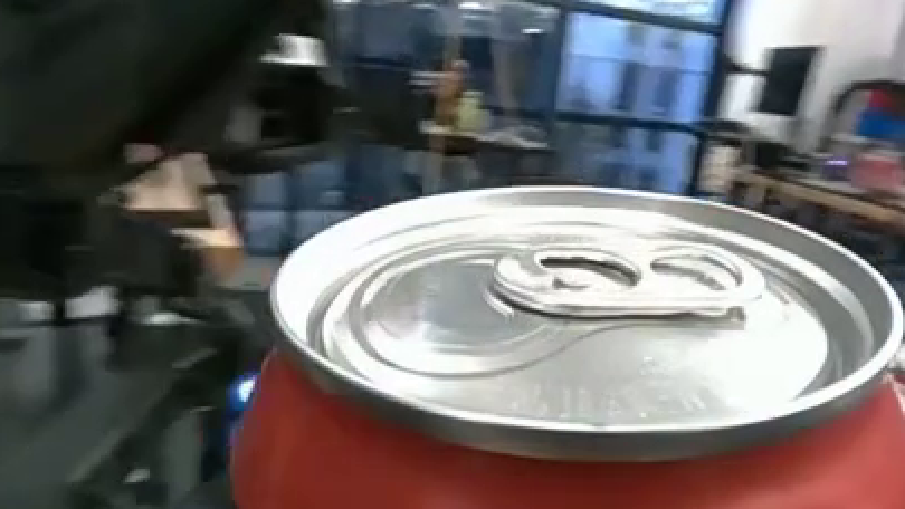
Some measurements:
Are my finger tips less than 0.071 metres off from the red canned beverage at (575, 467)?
Yes.
